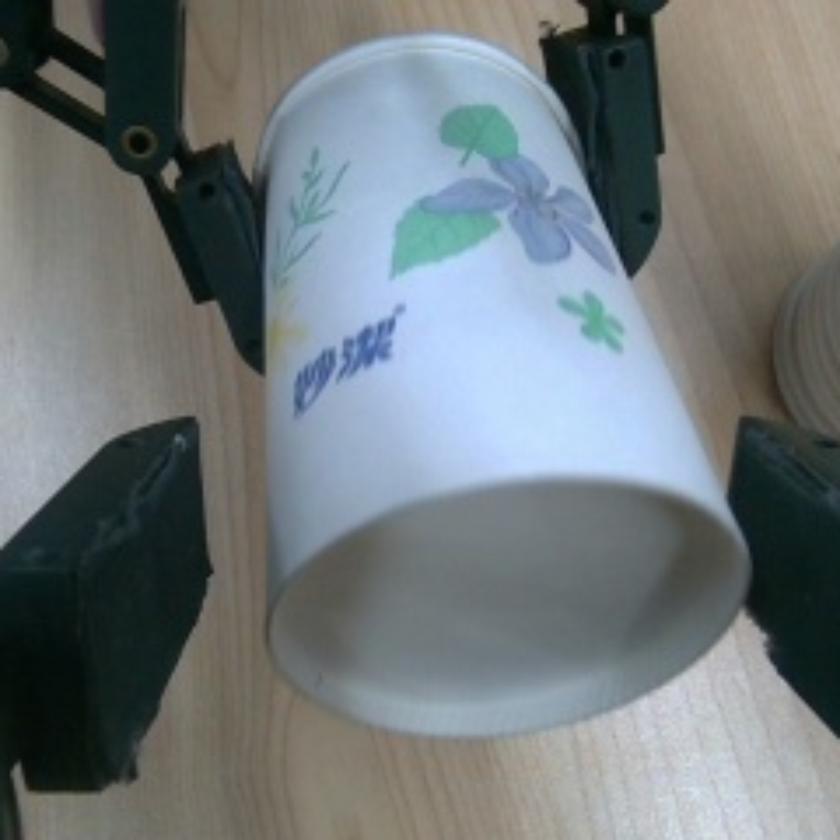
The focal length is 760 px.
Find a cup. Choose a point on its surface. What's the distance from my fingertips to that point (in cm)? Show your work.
Where the fingertips would meet: at (457, 463), depth: about 11.2 cm
Cup: at (481, 421), depth: about 7.1 cm
Ahead = object depth - fingertip depth = 7.1 - 11.2 = -4.1 cm
Right of the fingertips: about -0.1 cm
Down from the fingertips: about -0.6 cm
Straight-line distance = sqrt(ahead^2 + right^2 + down^2) = sqrt((-4.1)^2 + (-0.1)^2 + (-0.6)^2) = 4.1 cm
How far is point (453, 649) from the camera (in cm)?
9.3
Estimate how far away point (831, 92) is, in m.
0.231
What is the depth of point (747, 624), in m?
0.185
